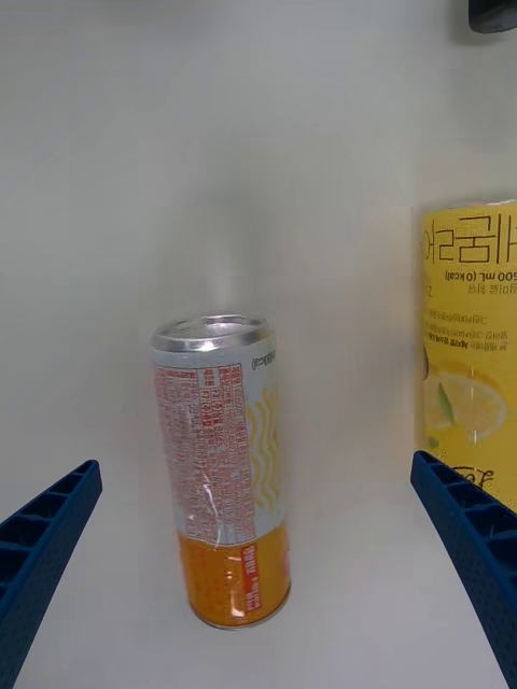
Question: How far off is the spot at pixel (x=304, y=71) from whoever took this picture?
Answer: 18.8 centimetres

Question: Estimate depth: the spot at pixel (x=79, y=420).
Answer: 19.7 centimetres

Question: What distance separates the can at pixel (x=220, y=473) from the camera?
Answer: 16.5 centimetres

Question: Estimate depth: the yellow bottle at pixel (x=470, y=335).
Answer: 18.9 centimetres

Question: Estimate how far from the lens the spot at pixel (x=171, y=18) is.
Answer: 16.9 centimetres

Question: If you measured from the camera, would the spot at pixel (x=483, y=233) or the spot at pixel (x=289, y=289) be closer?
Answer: the spot at pixel (x=483, y=233)

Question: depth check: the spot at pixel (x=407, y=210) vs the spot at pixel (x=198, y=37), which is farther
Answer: the spot at pixel (x=407, y=210)

